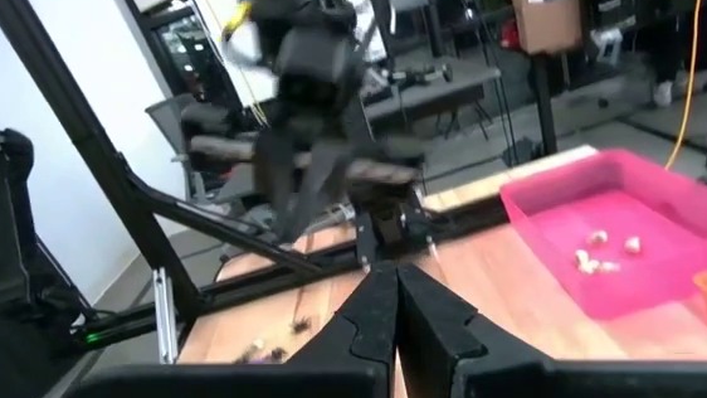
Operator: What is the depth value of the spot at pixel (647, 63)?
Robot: 2.779 metres, roughly.
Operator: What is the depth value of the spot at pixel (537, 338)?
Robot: 0.422 metres, roughly.
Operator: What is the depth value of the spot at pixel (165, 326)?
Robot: 0.617 metres, roughly.
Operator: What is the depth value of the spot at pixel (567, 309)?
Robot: 0.443 metres, roughly.
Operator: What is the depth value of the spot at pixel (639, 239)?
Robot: 0.498 metres, roughly.
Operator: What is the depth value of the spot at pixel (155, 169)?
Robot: 3.209 metres, roughly.
